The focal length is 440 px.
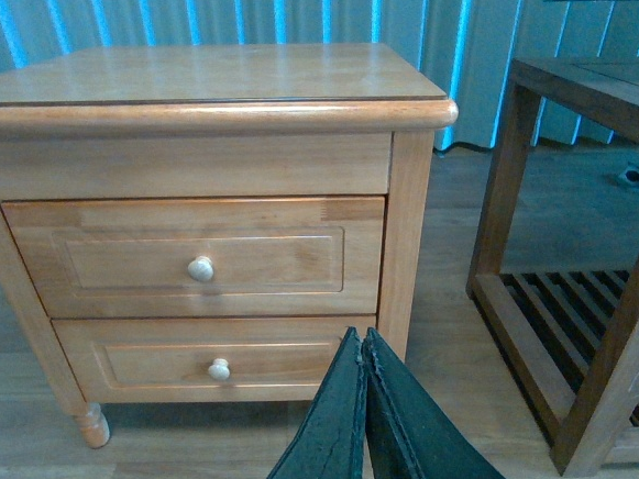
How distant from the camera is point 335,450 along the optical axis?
2.49 inches

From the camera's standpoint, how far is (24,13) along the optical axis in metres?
1.375

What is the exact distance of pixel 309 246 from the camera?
17.44 inches

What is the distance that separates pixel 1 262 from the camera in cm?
44.6

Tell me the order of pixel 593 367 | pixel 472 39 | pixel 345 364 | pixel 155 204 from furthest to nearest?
pixel 472 39 > pixel 593 367 > pixel 155 204 > pixel 345 364

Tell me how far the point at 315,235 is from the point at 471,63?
1.292 meters

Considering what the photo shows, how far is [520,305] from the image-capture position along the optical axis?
833 mm

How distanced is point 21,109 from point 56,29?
1.328 metres

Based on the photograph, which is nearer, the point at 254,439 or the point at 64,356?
the point at 64,356

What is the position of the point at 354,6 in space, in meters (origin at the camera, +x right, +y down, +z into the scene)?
(0.111, -0.742, 1.382)

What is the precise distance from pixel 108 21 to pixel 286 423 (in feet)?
4.524

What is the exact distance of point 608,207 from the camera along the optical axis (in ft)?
4.082

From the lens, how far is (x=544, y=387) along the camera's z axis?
64.7 centimetres

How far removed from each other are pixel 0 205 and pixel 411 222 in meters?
0.397

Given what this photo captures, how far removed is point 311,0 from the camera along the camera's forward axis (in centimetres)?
137.4

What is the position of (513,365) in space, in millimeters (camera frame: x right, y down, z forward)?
(334, 218, 755)

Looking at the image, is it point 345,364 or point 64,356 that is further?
point 64,356

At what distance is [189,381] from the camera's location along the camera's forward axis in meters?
0.548

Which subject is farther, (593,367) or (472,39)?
(472,39)

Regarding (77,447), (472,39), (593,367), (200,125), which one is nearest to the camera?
(200,125)

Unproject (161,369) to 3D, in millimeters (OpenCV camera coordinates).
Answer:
(-195, 161, 536)

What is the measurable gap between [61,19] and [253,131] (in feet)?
4.644

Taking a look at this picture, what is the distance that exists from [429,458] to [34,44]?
1.796 meters
